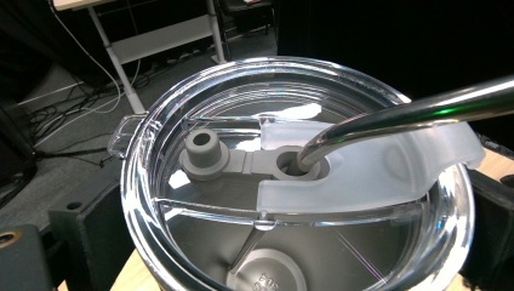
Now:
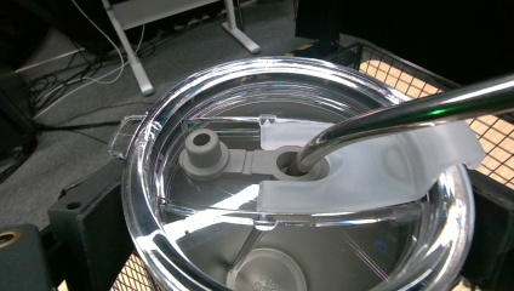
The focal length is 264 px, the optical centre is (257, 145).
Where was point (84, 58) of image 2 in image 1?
[82, 91]
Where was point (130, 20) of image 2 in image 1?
[127, 55]
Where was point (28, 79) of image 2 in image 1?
[29, 111]
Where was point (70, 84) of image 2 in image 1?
[69, 114]
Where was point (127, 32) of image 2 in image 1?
[124, 66]
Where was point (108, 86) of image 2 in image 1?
[105, 115]
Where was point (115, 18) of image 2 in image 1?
[114, 54]
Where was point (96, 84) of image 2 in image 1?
[94, 113]
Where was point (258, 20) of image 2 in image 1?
[244, 52]
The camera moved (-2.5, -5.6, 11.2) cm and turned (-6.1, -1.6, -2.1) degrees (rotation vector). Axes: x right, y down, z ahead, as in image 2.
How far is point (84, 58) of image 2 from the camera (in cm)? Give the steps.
In image 1: (82, 91)
Lens distortion: small
Without the rotation = (82, 91) rotated by (6.1, 1.6, 2.1) degrees = (90, 56)
Parallax in x = 90 - 84 = 6 px, too small to triangulate
Estimated depth ~ 191.0 cm
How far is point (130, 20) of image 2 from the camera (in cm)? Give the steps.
In image 1: (127, 55)
Lens distortion: small
Without the rotation = (127, 55) rotated by (6.1, 1.6, 2.1) degrees = (135, 19)
Parallax in x = 135 - 130 = 5 px, too small to triangulate
Estimated depth ~ 161.9 cm
